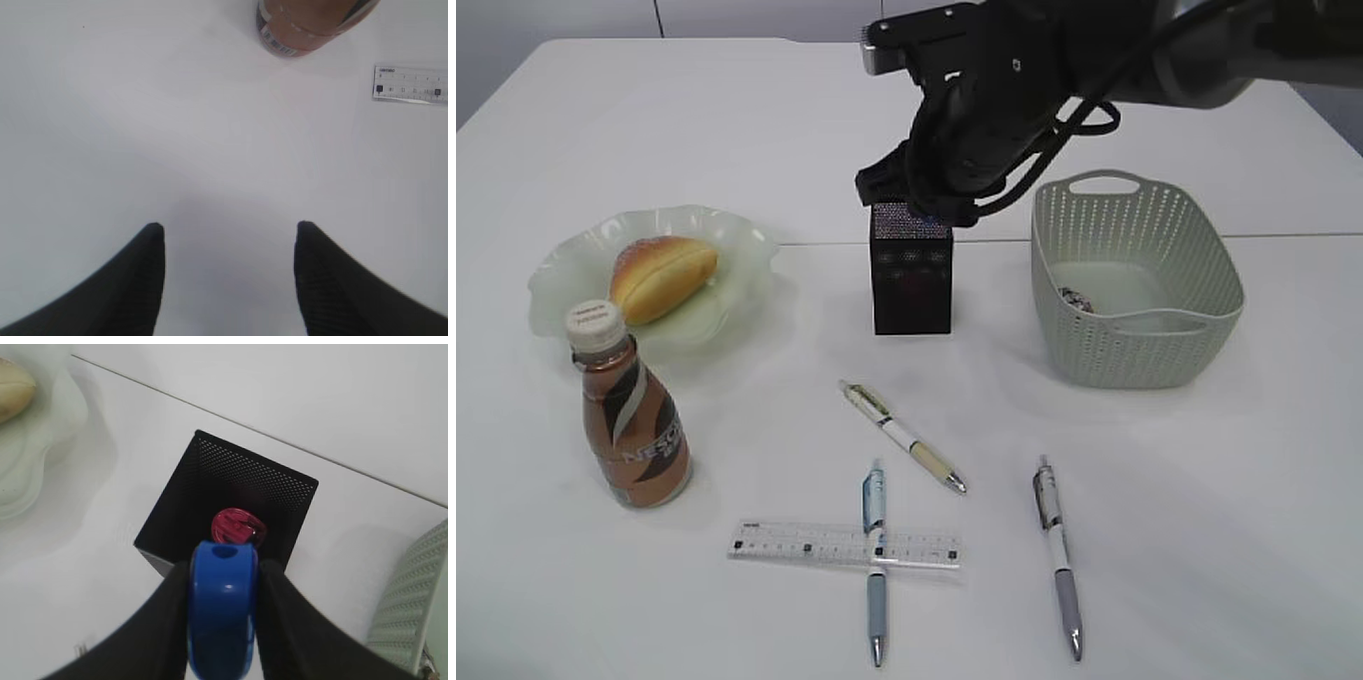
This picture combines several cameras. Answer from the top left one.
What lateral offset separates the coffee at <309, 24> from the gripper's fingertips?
right by 4.5 centimetres

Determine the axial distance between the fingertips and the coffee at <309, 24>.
about 10.9 centimetres

